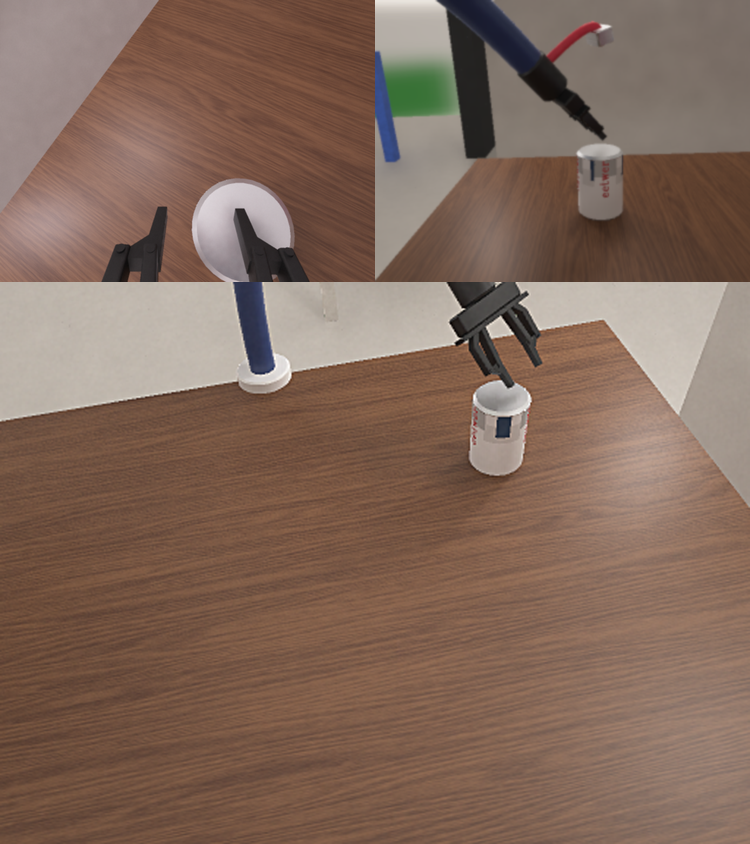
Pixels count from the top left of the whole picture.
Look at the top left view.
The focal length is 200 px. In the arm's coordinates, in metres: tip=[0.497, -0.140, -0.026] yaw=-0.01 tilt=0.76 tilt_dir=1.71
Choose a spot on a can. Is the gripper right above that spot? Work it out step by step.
Can: at (221, 229)
Going straight down, the gripper lands at: (202, 212)
Offset right in the picture ~ 0.014 m
Offset up in the picture ~ -0.012 m
Picture right, in the arm's axes = (cos(yaw), sin(yaw)) = (cos(-0.01), sin(-0.01)) = (1.000, -0.010)
Picture up, in the arm's axes = (-sin(yaw), cos(yaw)) = (0.010, 1.000)
Move = offset right * picture right + offset up * picture up = 0.014 * (1.000, -0.010) + (-0.012) * (0.010, 1.000) = (0.014, -0.012) m
Target = tip + move = (0.497, -0.140) + (0.014, -0.012) = (0.511, -0.152) m
Distance to move = sqrt(0.014**2 + (-0.012)**2) = 0.018 m
Lined up (within 0.02 m)? 0.018 < 0.02, so yes
